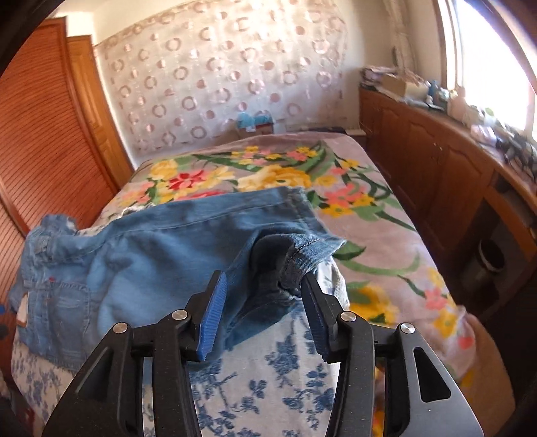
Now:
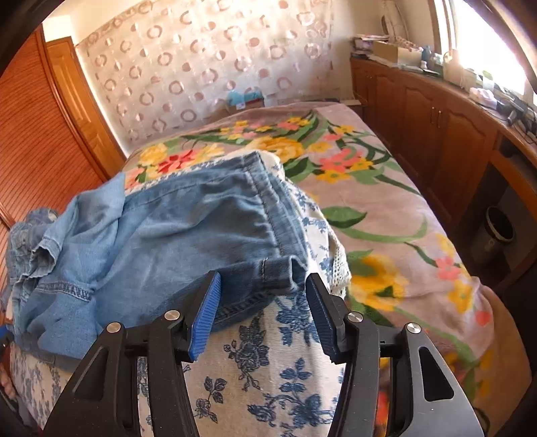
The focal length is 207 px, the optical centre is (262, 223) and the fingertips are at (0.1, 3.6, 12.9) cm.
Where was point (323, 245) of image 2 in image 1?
[327, 277]
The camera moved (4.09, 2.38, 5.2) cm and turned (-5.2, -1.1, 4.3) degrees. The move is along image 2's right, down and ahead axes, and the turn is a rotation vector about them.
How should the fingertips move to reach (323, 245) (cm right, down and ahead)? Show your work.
Same point in image 1: (327, 277)
Lens distortion: too large to triangulate
Depth ≈ 37.4 cm
Right of the camera ≈ 11.4 cm
Down from the camera ≈ 4.2 cm
From the fingertips = (right, down, depth) − fingertips = (11.4, 4.2, 37.4) − (0.1, 3.6, 12.9) = (11.3, 0.6, 24.5) cm
Between the fingers? no
